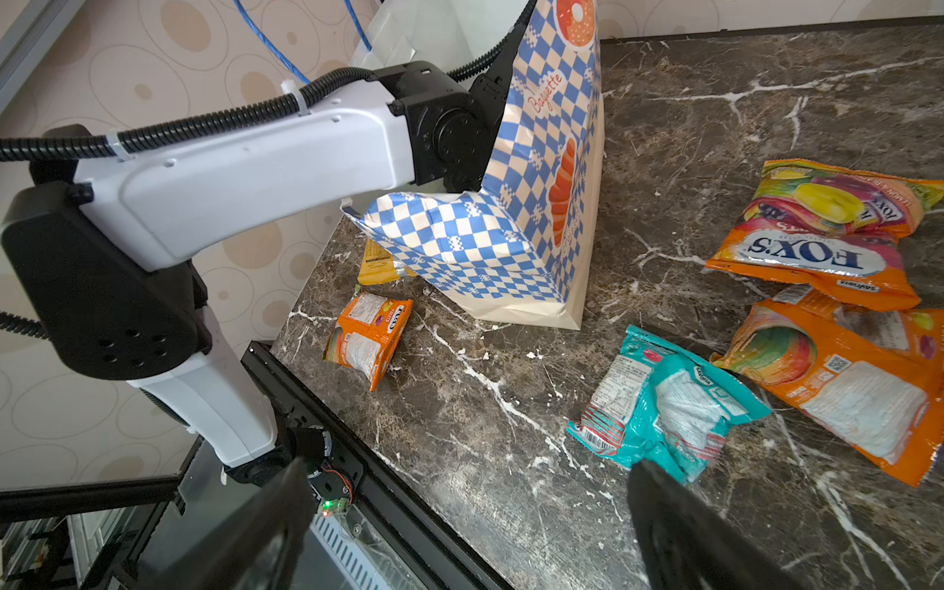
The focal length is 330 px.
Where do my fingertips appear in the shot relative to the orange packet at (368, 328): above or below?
Below
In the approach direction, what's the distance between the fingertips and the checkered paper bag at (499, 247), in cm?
Around 15.4 cm
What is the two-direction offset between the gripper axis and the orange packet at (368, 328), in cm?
15.9 cm to the left, then 18.6 cm down
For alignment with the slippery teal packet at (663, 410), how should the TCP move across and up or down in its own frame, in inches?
7.2 in to the right, then 5.8 in down
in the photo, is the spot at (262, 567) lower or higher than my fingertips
Lower
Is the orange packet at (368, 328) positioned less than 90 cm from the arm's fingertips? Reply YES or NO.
YES
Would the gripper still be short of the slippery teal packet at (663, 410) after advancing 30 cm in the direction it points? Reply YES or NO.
NO
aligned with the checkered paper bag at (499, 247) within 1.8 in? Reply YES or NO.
YES
